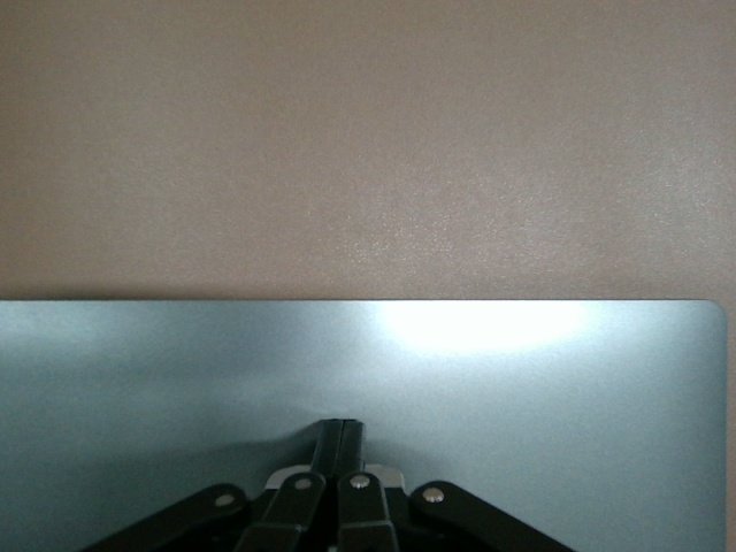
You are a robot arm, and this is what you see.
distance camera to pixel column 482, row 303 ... 0.174 meters
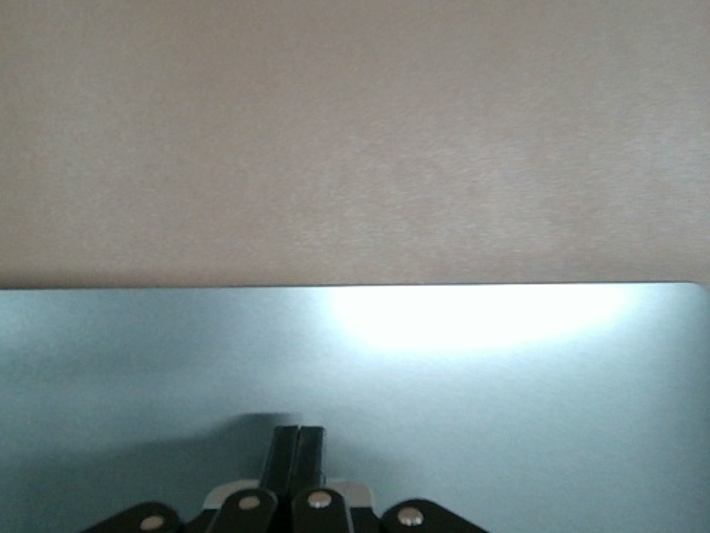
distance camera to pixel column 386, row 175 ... 0.198 meters
